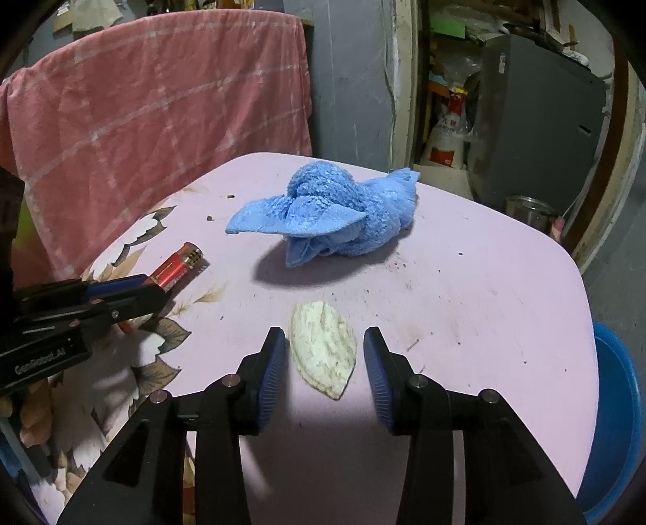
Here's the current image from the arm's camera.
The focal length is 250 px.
<question>Which is nearer to us in this shot, the lighter at (178,268) or the pink towel at (161,109)?
A) the lighter B) the pink towel</question>
<answer>A)</answer>
<question>What's the distance from my viewpoint to the metal can at (528,212)?
A) 25.2 inches B) 38.9 inches</question>
<answer>A)</answer>
<question>Can you tell how far the crumpled blue cloth at (330,212) is from the camera?
A) 5.0 inches B) 2.2 inches C) 3.3 inches D) 7.6 inches</question>
<answer>A)</answer>
<question>Work out how far the spot at pixel (435,293) is from the camera's viewpoint.
A) 17.2 inches B) 9.9 inches C) 3.3 inches D) 5.7 inches</question>
<answer>D)</answer>
<question>Would you say the spot at pixel (407,121) or the spot at pixel (203,354) is farther from the camera?
A) the spot at pixel (203,354) B) the spot at pixel (407,121)</question>
<answer>B)</answer>
